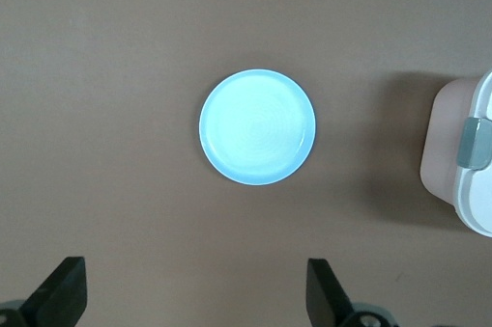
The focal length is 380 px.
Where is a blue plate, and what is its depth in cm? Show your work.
Location: (258, 117)
Endpoints: (199, 127), (315, 127)
Size in pixels = 315 − 199 = 116 px
True size ≈ 18.7 cm
Depth = focal length × true size ÷ size in pixels = 380 × 18.7 ÷ 116 = 61.3 cm
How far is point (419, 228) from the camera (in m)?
0.642
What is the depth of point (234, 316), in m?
0.653
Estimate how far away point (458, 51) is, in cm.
61.0
